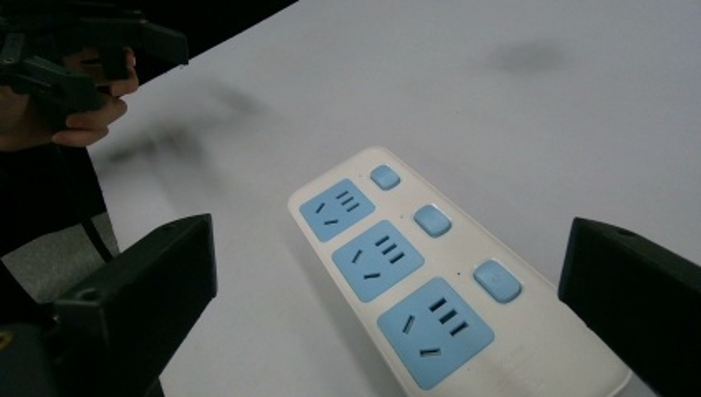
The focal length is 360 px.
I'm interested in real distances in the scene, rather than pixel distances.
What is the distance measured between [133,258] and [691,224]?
221mm

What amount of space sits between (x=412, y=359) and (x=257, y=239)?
0.461 feet

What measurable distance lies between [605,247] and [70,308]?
10.0cm

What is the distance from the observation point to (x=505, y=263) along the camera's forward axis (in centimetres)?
14.7

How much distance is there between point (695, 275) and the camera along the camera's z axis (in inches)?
2.53

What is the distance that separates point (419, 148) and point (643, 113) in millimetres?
135

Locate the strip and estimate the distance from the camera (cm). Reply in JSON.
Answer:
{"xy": [414, 273], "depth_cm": 15.7}

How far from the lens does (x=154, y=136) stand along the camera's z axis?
0.392 metres

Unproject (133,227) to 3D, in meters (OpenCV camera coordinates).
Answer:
(-0.175, 0.023, 0.290)

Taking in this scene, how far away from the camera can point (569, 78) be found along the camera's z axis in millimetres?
256

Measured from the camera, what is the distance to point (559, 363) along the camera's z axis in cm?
11.9

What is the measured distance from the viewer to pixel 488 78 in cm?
28.5

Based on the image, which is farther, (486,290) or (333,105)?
(333,105)

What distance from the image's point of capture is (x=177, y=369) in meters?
0.192

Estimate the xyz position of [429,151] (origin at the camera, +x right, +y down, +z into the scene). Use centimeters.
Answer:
(5.5, -3.3, 24.8)

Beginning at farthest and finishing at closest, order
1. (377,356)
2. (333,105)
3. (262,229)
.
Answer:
(333,105) > (262,229) > (377,356)

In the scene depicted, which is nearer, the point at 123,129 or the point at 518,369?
the point at 518,369

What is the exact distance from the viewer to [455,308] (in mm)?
141
